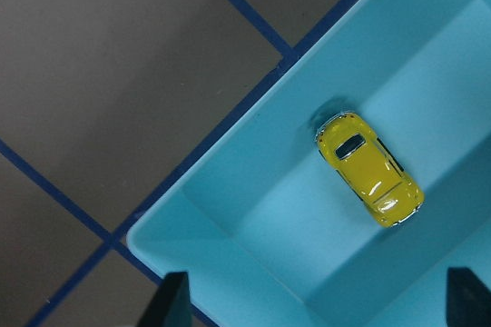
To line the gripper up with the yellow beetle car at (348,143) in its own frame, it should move 3.7 cm right and 2.6 cm up.
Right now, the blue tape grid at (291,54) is 22.8 cm from the gripper tips.
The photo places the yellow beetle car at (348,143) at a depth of 32.9 cm.
